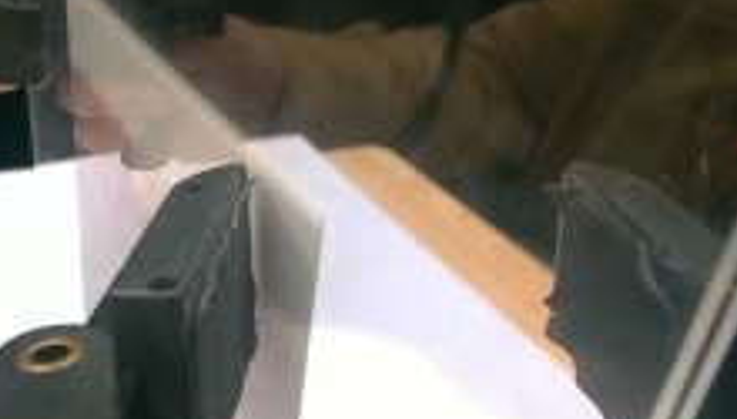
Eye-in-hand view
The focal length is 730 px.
Question: At what distance from the camera does the surface at column 41, row 323 appear, in mm?
Answer: around 424 millimetres

Question: In this picture, how far from the camera is the surface at column 82, row 360, in mm?
Answer: around 65 millimetres

Question: How much greater is the camera distance to the surface at column 35, row 78 than to the surface at column 51, row 360, in mm?
Answer: around 147 millimetres

Question: how far away is the surface at column 128, row 377 from the camera in this shot
[mm]
Answer: around 72 millimetres

